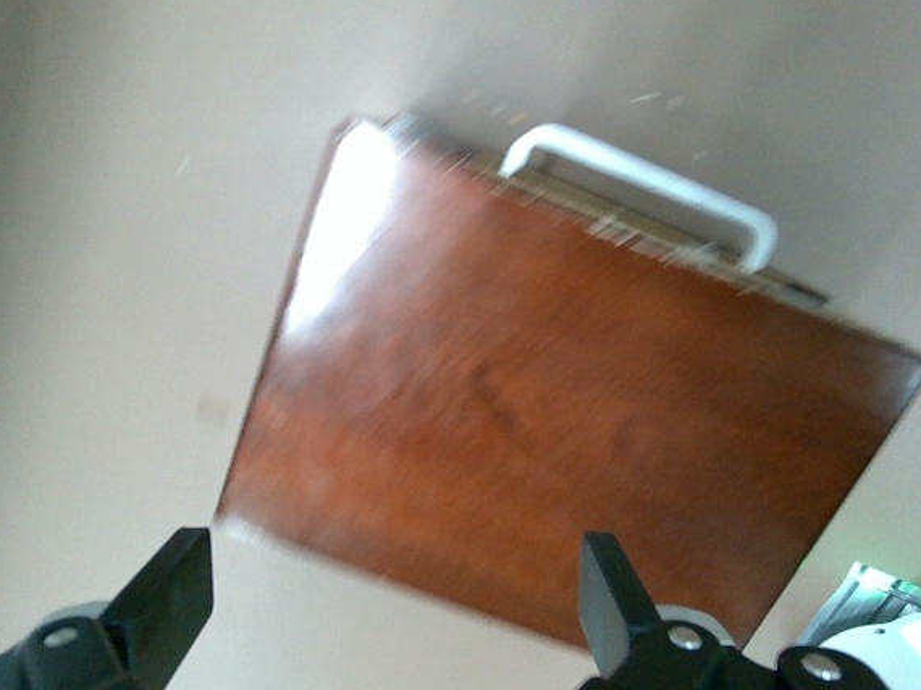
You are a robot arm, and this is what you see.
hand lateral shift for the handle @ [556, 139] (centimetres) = right by 10.6
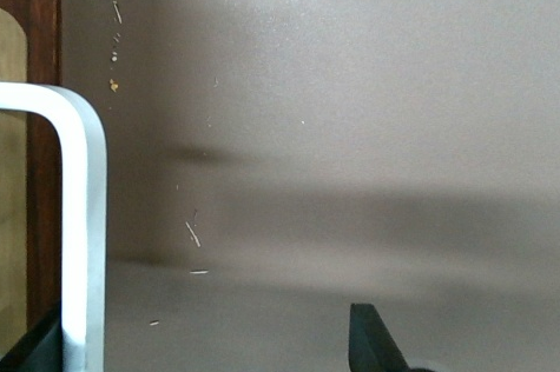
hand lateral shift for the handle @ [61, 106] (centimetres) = left by 4.2
